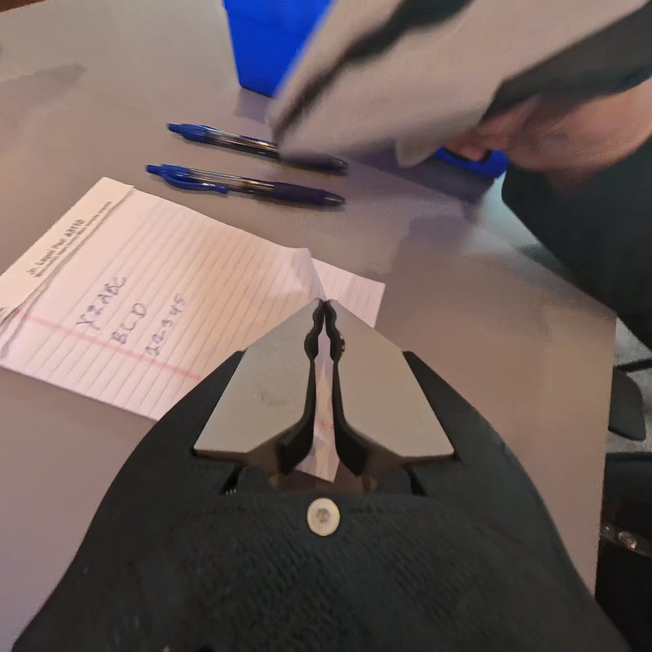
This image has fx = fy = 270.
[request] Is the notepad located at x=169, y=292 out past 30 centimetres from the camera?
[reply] no
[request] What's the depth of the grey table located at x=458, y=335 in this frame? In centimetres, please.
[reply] roughly 19.1 centimetres
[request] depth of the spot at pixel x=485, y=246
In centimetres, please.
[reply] roughly 23.1 centimetres
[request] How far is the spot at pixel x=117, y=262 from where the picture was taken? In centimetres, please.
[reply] roughly 16.7 centimetres
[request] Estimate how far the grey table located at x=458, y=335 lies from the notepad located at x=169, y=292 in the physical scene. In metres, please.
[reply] roughly 0.191 metres
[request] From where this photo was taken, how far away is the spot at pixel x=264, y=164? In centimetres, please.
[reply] roughly 22.2 centimetres
